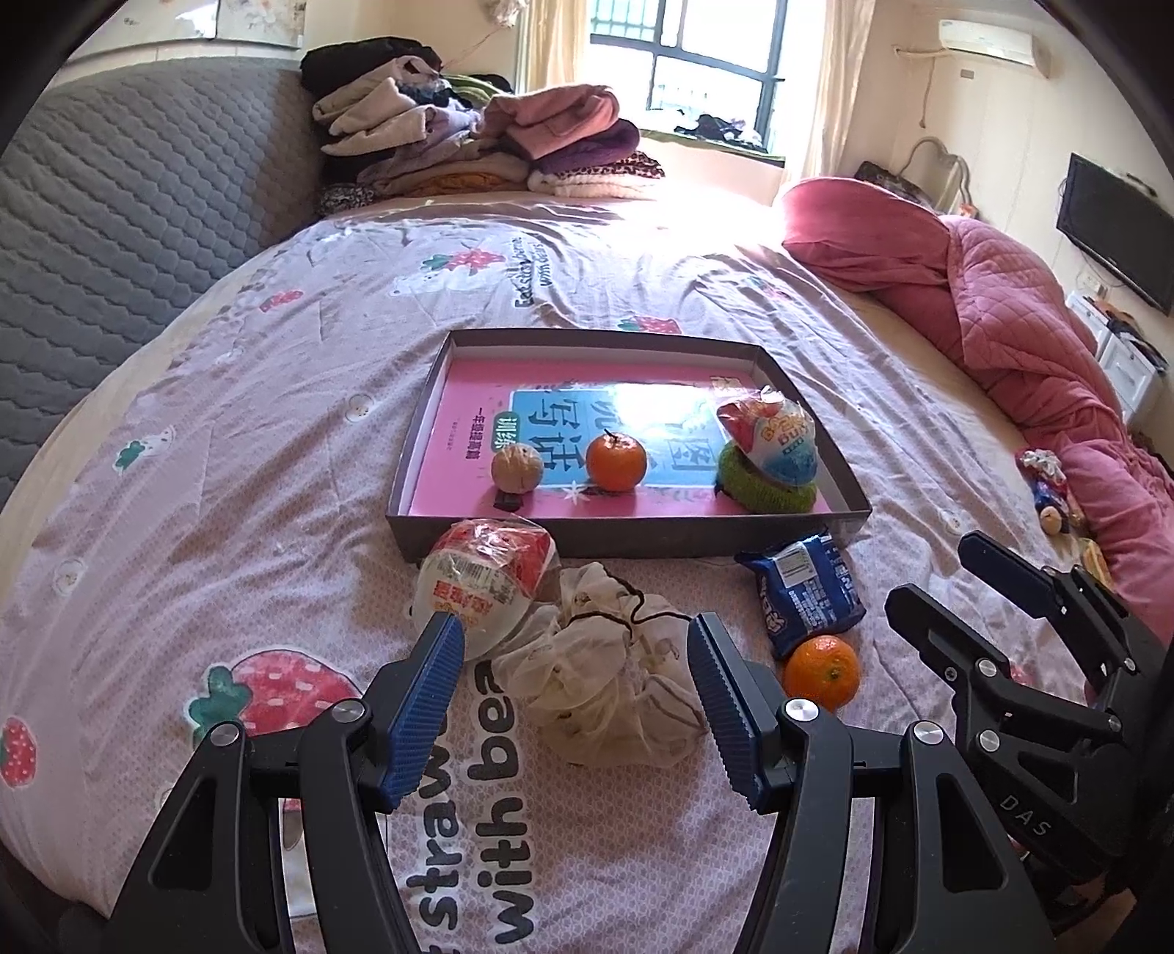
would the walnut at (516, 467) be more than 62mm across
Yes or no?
no
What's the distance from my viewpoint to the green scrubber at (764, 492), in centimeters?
27.4cm
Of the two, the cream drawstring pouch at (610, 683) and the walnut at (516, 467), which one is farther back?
the walnut
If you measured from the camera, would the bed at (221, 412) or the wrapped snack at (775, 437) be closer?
the wrapped snack
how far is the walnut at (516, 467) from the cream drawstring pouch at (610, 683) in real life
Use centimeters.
14.5cm
